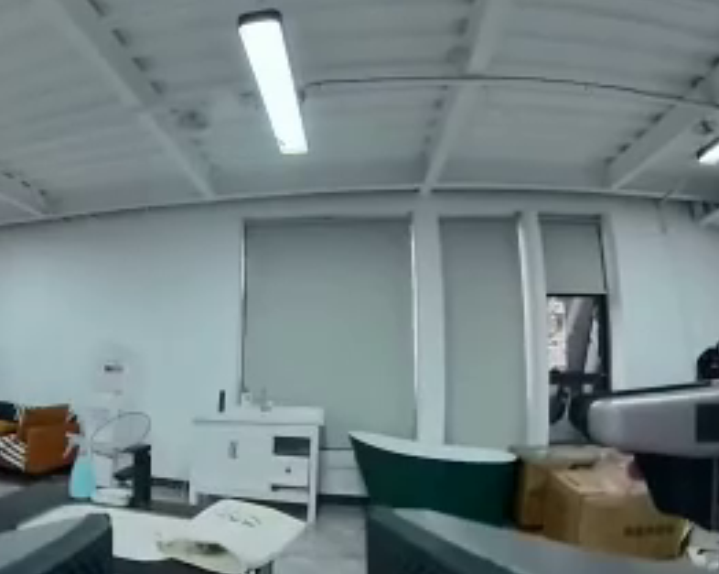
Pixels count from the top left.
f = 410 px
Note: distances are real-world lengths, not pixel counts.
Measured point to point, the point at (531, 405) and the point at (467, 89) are 251 cm apart.
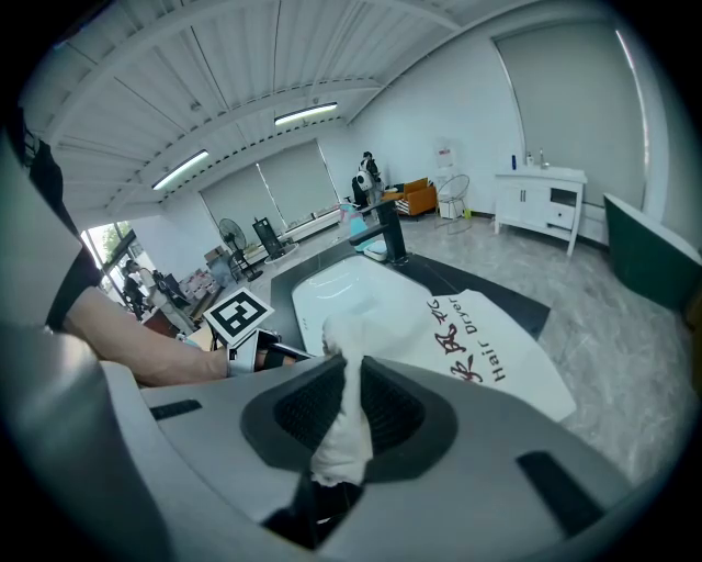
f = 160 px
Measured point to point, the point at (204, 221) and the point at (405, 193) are 494 cm apart.
